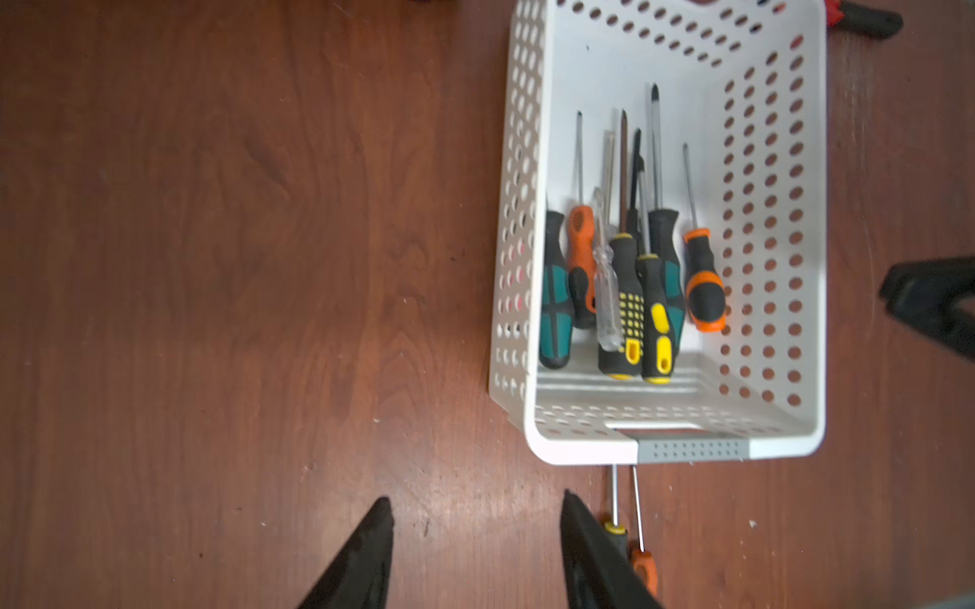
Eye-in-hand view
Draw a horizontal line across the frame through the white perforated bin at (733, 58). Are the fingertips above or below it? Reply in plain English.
The fingertips appear below the white perforated bin at (733, 58) in the frame.
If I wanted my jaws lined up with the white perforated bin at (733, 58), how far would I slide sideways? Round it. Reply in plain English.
Looks like 21 centimetres right.
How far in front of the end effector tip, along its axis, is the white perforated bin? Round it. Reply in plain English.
27 centimetres.
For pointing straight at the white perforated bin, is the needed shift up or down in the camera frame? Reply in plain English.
Up, as the camera sees it.
